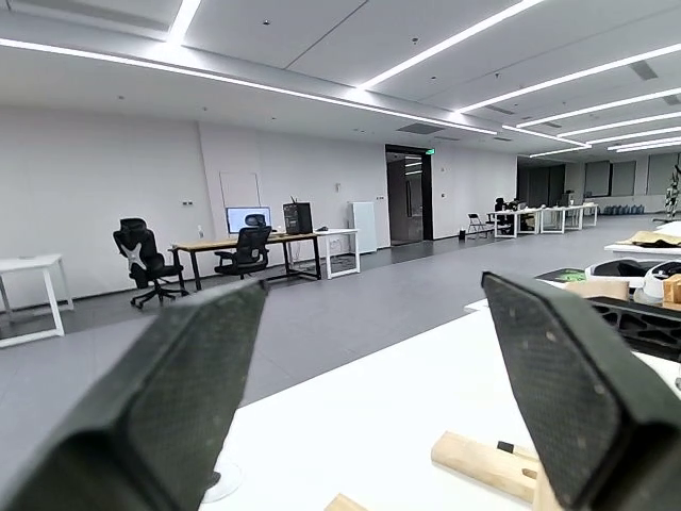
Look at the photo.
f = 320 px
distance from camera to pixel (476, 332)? 72.6 cm
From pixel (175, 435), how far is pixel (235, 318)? 2.8 cm
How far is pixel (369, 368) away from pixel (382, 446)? 18.6 cm
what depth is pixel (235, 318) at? 7.9 cm
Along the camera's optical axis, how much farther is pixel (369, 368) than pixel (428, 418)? 13.2 cm
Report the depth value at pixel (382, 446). 39.6 cm
